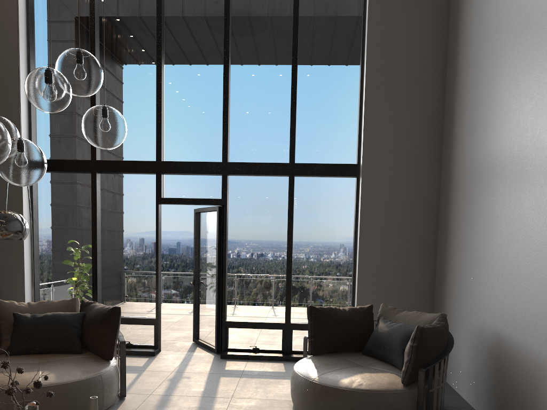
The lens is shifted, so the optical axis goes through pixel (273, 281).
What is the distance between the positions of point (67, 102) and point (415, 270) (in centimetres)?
464

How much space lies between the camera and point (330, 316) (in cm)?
472

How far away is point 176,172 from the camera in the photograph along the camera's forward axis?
6.00 meters

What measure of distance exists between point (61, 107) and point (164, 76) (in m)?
4.45

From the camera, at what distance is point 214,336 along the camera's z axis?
641 cm

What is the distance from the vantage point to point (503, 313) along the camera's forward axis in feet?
12.6

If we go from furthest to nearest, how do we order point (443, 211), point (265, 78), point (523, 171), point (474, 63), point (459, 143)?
point (265, 78)
point (443, 211)
point (459, 143)
point (474, 63)
point (523, 171)

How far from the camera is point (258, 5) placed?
5.87 m

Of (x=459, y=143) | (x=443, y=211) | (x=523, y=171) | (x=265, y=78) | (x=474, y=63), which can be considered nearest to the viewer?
(x=523, y=171)

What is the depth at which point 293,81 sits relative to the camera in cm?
583

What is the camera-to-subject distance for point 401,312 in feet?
15.6

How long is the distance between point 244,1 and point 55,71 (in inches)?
186

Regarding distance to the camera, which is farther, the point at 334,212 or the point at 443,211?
the point at 334,212

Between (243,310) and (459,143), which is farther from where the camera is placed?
(243,310)

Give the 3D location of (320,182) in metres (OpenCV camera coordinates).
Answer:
(0.60, -1.27, 6.02)

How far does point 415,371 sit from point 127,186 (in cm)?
438

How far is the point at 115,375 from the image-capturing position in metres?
4.23

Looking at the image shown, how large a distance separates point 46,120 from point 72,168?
2.46ft

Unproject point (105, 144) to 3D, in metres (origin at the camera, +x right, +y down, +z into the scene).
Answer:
(-0.91, -0.74, 2.55)

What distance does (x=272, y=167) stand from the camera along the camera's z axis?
5.93m

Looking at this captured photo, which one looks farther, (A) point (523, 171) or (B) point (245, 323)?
(B) point (245, 323)

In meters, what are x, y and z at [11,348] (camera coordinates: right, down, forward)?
(-2.42, 0.62, 4.32)

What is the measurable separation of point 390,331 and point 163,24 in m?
4.73
